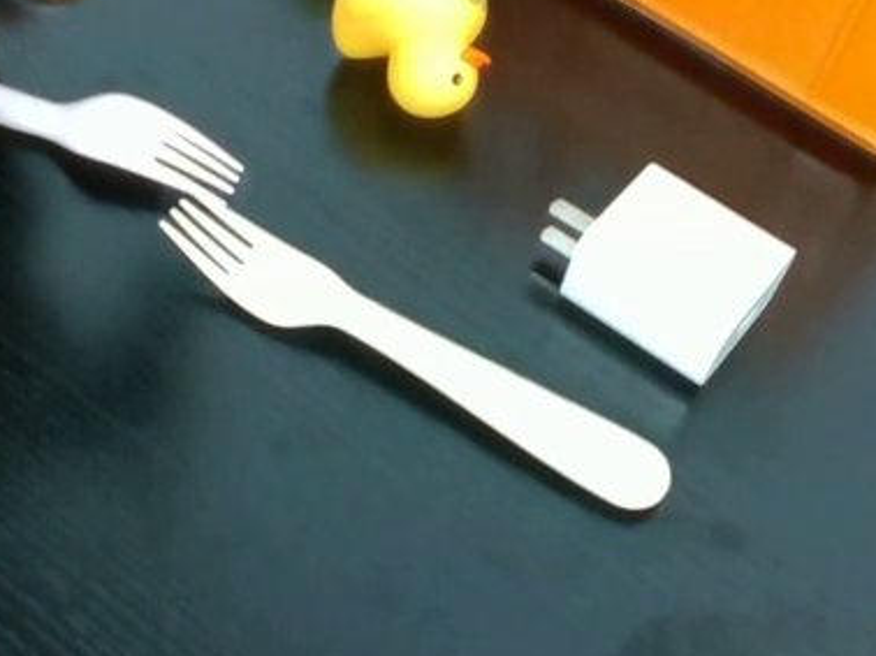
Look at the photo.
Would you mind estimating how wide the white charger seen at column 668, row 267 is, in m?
Maybe 0.068 m.
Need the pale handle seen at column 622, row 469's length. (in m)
Around 0.105 m long.
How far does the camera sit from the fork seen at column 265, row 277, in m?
0.411 m from the camera.
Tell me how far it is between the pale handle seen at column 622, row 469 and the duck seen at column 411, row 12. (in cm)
approx 16.3 cm
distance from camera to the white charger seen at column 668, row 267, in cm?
Its depth is about 40.8 cm.
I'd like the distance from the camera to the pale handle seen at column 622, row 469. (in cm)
I'd estimate 39.5 cm.
